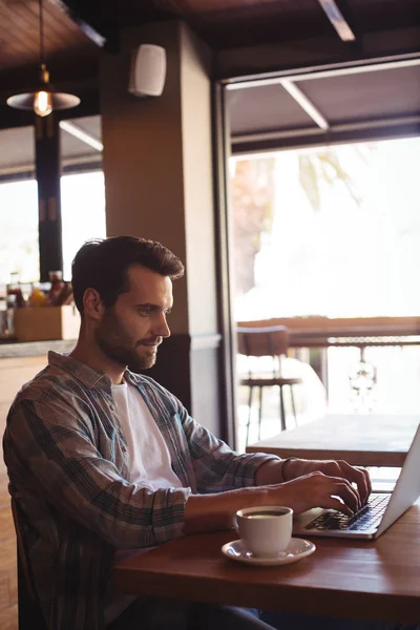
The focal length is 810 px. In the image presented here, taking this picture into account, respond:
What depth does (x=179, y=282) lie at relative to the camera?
428 centimetres

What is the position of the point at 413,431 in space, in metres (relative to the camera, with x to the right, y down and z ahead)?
(0.60, 0.34, 2.41)

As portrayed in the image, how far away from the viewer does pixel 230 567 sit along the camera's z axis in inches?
40.7

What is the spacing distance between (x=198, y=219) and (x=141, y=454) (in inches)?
119

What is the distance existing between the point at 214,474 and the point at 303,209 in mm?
13579

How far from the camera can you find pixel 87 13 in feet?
13.7

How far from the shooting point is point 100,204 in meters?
4.74

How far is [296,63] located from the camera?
4414 millimetres

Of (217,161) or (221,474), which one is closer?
(221,474)

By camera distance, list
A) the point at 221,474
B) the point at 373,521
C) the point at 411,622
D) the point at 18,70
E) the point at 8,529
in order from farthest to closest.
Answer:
the point at 18,70, the point at 8,529, the point at 221,474, the point at 373,521, the point at 411,622

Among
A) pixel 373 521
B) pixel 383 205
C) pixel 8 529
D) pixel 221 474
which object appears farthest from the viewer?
pixel 383 205

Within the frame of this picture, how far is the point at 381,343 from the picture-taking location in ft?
20.5

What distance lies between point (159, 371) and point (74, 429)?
3064mm

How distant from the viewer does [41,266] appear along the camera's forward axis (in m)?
4.98

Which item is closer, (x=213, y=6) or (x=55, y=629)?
(x=55, y=629)

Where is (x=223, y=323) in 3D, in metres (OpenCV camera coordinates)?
(0.08, 0.05, 4.69)

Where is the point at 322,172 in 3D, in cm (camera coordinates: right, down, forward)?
(197, -249, 1421)

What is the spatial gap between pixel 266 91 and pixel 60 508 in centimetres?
467

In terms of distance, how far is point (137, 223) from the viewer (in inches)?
174

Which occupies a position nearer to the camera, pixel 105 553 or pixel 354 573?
pixel 354 573

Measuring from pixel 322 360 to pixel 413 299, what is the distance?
8.67 meters

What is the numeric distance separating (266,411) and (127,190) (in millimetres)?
4252

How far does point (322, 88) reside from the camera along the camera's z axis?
5.51 meters
